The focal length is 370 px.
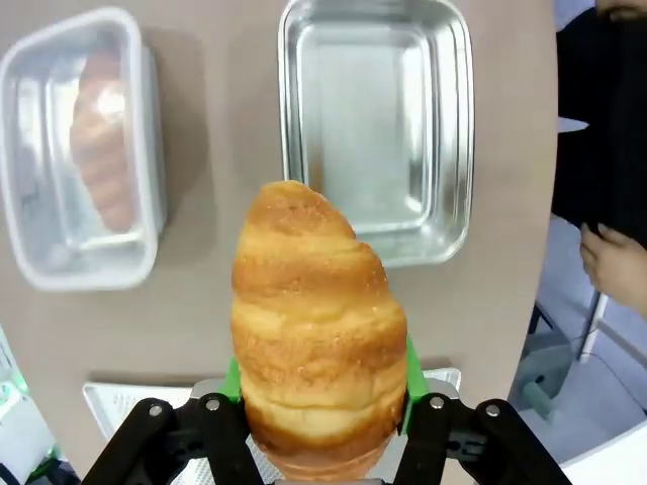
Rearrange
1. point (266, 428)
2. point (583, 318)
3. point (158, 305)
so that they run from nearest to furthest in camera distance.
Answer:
point (266, 428) < point (158, 305) < point (583, 318)

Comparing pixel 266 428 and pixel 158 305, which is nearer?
pixel 266 428

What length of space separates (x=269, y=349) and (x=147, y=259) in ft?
0.54

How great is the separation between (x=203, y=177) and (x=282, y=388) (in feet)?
0.72

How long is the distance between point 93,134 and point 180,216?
0.10 m

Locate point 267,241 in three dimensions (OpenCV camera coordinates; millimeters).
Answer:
(-16, -2, 101)

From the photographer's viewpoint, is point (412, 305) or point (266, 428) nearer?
point (266, 428)

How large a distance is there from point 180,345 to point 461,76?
32.7 cm

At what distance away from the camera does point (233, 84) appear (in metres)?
0.25

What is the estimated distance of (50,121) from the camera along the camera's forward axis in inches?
9.28

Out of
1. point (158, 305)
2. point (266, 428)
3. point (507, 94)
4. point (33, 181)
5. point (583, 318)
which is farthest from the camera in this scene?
point (583, 318)

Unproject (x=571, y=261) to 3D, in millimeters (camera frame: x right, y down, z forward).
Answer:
(1109, 52, 1381)

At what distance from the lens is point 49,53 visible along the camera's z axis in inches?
7.65

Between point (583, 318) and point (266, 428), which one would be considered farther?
point (583, 318)

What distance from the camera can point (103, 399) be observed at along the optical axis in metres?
0.33

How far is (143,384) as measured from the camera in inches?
13.02

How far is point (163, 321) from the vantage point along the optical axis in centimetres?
31.0

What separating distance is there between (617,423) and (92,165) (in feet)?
9.79

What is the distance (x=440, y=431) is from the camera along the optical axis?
0.277 ft

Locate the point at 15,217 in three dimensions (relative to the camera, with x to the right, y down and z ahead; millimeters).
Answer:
(-237, -24, 207)

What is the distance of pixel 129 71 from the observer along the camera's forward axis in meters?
0.19

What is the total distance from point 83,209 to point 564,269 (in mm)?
1709

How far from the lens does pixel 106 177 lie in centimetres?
22.7
